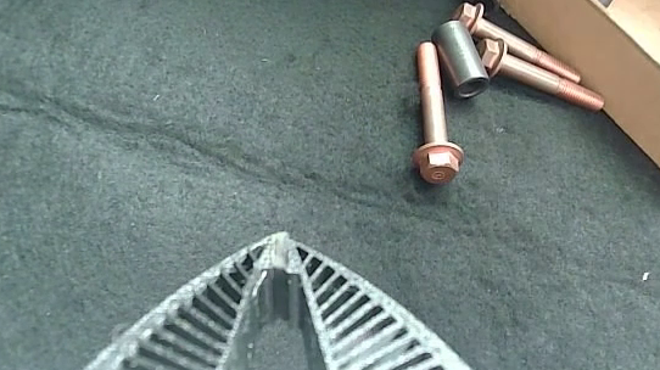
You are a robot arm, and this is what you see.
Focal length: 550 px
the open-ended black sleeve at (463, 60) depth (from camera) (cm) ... 25.0
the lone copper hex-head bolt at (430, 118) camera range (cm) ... 23.5
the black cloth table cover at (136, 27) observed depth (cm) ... 22.4
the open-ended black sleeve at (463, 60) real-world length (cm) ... 3.7
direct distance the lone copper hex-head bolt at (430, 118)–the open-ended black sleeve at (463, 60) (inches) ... 1.4
